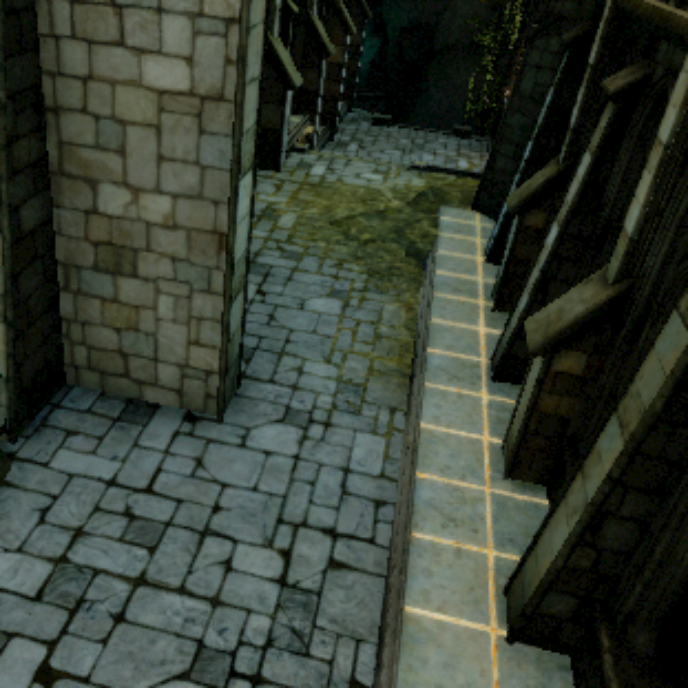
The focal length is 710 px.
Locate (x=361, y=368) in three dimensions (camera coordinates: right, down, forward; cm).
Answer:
(24, 43, 1218)

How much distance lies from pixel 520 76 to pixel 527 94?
45 centimetres

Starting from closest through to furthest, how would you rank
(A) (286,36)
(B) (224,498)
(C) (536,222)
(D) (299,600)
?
(D) (299,600)
(B) (224,498)
(C) (536,222)
(A) (286,36)

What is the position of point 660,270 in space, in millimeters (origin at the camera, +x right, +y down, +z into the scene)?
(3210, -744, 7760)

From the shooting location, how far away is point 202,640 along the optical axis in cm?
717

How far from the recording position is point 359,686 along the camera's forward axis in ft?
23.1

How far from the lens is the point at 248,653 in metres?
7.15

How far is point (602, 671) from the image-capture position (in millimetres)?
6428

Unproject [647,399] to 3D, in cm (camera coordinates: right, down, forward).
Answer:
(244, 46, 612)

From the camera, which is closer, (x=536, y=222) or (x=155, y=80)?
(x=155, y=80)

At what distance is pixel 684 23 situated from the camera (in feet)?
26.0

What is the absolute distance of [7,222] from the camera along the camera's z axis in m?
8.05

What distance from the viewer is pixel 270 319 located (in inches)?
518

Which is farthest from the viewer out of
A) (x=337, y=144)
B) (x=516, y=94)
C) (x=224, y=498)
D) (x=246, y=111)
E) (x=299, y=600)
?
(x=337, y=144)

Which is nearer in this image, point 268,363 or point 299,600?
point 299,600

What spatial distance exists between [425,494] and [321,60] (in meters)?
19.6

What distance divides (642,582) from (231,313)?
18.9ft

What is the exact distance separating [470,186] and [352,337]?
9.65 m

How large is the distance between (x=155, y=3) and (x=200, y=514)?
5.99m

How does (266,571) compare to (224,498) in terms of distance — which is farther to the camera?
(224,498)

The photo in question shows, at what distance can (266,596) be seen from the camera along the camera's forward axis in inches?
307

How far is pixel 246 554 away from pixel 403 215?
1210 centimetres

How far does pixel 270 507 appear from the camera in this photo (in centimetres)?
898
